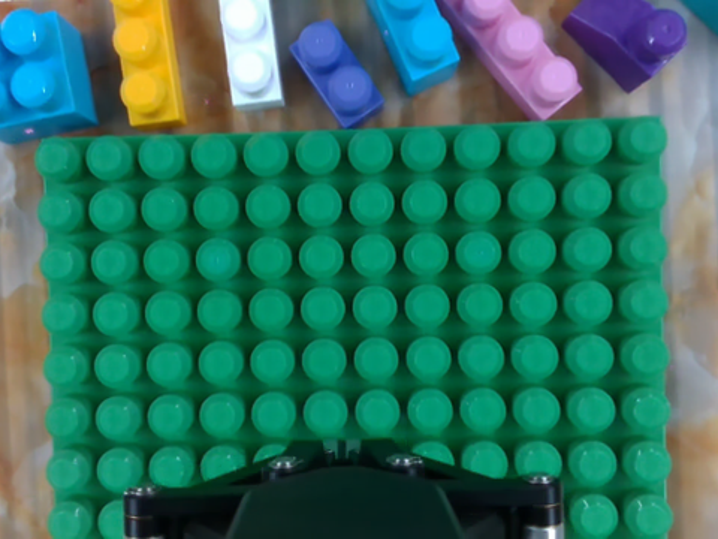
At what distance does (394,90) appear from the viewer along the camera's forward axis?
1.468 feet

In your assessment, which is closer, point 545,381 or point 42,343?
point 545,381

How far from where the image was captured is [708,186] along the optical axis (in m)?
0.44

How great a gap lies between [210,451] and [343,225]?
16.1cm

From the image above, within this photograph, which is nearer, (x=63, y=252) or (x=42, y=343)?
(x=63, y=252)

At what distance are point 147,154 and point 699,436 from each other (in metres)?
0.39

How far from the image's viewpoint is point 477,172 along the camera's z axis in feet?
1.36

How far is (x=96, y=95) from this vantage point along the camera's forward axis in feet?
1.48

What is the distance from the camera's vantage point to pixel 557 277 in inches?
16.36

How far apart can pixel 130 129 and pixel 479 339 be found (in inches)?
10.41

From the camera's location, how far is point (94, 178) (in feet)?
1.39

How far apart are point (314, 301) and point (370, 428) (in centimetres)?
8.3

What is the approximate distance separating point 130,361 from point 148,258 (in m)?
0.06

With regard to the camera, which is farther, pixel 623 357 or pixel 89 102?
pixel 89 102

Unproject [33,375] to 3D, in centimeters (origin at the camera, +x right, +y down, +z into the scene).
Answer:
(-21.8, 7.1, 44.9)

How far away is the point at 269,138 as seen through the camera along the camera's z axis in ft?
1.33

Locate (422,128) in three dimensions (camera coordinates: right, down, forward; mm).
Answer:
(39, -87, 418)

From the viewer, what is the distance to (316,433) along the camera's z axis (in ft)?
1.33

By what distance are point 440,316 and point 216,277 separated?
139mm

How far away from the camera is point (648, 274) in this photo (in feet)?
1.35

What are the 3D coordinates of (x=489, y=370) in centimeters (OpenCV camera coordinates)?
(7.9, 6.1, 40.8)
